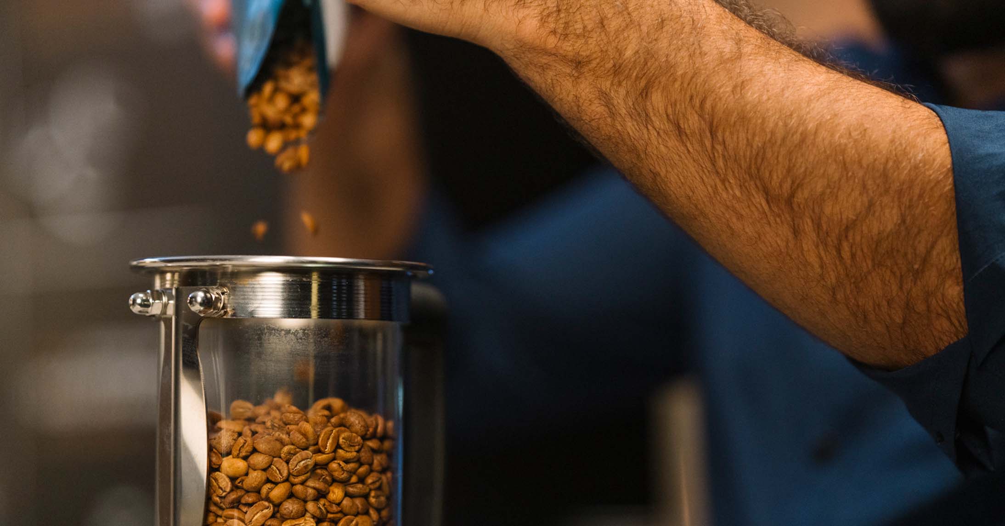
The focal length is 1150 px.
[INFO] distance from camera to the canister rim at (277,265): 42 centimetres
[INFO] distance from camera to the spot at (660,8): 43 centimetres
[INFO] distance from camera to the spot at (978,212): 38 centimetres
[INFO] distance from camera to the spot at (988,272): 38 centimetres
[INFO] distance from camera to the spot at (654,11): 42 centimetres
